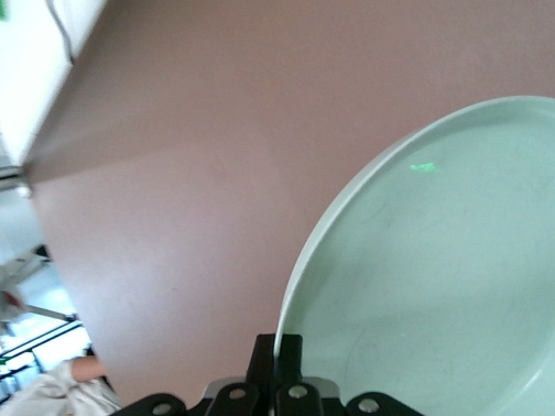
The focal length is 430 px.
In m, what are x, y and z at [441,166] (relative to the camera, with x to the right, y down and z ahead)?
(0.061, -0.016, 0.156)

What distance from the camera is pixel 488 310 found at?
190 mm

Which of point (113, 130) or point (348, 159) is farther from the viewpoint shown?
point (113, 130)

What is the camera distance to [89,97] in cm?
67.0

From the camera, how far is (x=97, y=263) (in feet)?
2.75

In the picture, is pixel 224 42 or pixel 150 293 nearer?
pixel 224 42

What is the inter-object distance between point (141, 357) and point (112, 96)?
0.49 m

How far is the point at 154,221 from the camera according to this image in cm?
65.0

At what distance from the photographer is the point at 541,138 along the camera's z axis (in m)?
0.16

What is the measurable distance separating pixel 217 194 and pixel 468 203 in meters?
0.40

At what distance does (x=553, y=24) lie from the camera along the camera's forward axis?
0.26 meters

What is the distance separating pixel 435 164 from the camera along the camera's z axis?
0.509 ft

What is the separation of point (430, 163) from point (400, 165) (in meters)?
0.01

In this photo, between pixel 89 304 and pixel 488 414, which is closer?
pixel 488 414

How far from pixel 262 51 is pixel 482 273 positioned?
318 mm

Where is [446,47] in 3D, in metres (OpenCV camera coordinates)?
(0.125, -0.118, 0.304)

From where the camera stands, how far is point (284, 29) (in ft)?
1.29

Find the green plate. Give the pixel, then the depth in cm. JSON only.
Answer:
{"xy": [466, 282], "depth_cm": 18.1}
